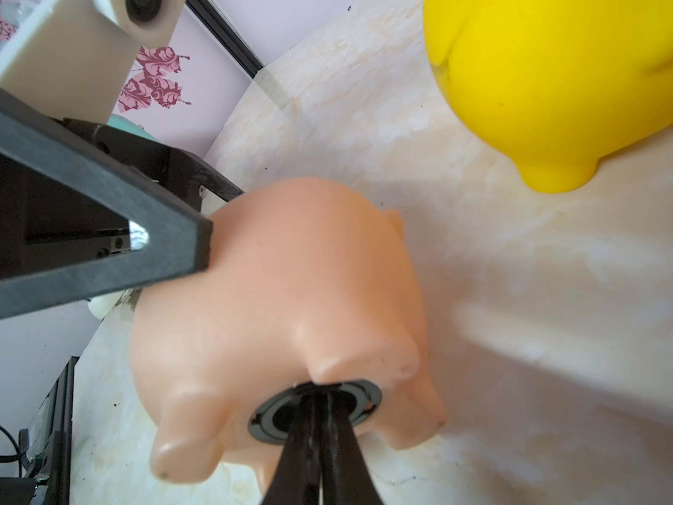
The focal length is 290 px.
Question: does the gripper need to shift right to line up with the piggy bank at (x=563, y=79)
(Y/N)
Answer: Y.

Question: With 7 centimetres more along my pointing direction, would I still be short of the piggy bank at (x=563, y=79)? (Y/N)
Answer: N.

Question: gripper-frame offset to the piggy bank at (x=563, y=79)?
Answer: Right by 7.4 centimetres, then up by 9.1 centimetres, then forward by 3.8 centimetres.

